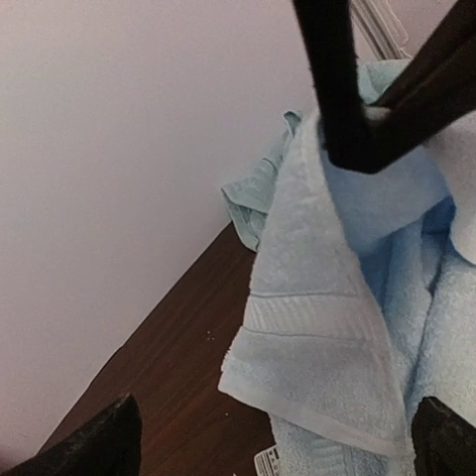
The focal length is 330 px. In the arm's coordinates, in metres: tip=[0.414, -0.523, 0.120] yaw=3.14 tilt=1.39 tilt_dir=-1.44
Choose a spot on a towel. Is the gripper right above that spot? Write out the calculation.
Towel: at (417, 280)
Spot straight below the gripper: (371, 468)
Offset right in the picture ≈ 0.052 m
Offset up in the picture ≈ 0.082 m
Picture right, in the arm's axes = (cos(yaw), sin(yaw)) = (cos(3.14), sin(3.14)) = (-1.000, 0.002)
Picture up, in the arm's axes = (-sin(yaw), cos(yaw)) = (-0.002, -1.000)
Move = offset right · picture right + offset up · picture up = 0.052 · (-1.000, 0.002) + 0.082 · (-0.002, -1.000) = (-0.052, -0.082) m
Goal = tip + move = (0.414, -0.523) + (-0.052, -0.082) = (0.362, -0.605) m
Length of the move = √((-0.052)² + (-0.082)²) = 0.097 m
Lined up (within 0.02 m)? 0.097 ≥ 0.02, so no
